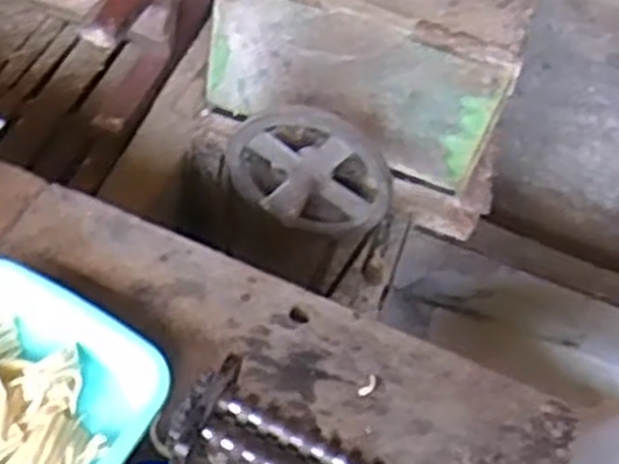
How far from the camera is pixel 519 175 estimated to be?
2.179 m

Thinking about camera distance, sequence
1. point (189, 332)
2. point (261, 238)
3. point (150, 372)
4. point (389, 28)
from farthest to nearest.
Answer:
point (261, 238) → point (389, 28) → point (189, 332) → point (150, 372)

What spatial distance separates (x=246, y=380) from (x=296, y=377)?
44 mm

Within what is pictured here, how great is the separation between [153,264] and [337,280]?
19.11 inches

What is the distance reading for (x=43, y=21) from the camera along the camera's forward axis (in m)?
1.610

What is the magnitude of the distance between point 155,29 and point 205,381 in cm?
105.5

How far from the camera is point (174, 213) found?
4.184ft

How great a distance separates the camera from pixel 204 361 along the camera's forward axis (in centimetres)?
79.2

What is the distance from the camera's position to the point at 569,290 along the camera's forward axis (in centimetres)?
175.1

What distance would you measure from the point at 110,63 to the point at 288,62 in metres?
0.515

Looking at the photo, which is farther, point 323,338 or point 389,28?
point 389,28

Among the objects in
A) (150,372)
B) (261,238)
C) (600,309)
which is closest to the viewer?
(150,372)

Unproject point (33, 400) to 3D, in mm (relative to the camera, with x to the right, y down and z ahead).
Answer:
(-220, 135, 720)

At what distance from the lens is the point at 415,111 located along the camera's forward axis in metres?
1.133

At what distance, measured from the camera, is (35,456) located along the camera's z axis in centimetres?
67.7

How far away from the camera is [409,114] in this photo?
114.0 cm

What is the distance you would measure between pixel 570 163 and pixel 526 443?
1441 millimetres

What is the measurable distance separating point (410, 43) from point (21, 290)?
528 millimetres

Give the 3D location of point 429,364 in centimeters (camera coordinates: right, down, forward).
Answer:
(10.3, 11.5, 81.6)

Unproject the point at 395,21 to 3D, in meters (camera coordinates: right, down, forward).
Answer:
(0.094, -0.233, 1.045)

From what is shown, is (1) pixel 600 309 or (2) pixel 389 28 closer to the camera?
(2) pixel 389 28

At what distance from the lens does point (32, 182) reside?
0.894 metres

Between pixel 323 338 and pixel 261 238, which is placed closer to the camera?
pixel 323 338
